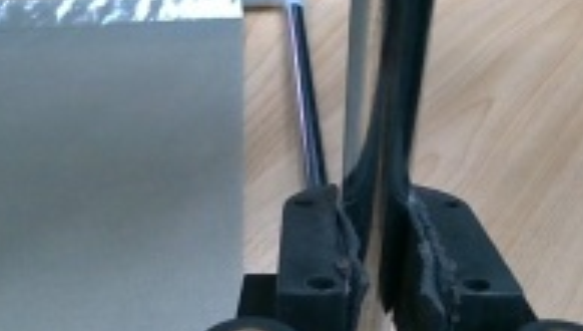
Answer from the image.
Guess how far pixel 19,25 is from the lens. [mm]
=> 345
Calculate the distance from pixel 250,97 to pixel 247,46. [mm]
=> 46
Compute the depth of pixel 419,257 in camera coordinates. [mm]
=> 89
Does pixel 223,145 appear deeper in the image than pixel 247,46?
=> No
What is the Euclidean distance between pixel 19,25 and pixel 139,118 in mm?
=> 118
What's the as-the-crow-flies distance from pixel 223,145 to pixel 419,257 in mm?
=> 177
